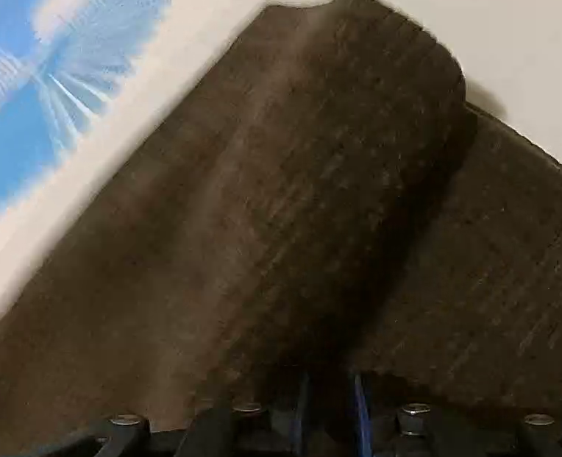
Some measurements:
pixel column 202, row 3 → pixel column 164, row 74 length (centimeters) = 6.1
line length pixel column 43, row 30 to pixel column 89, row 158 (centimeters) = 21.4
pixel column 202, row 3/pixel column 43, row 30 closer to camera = pixel column 202, row 3
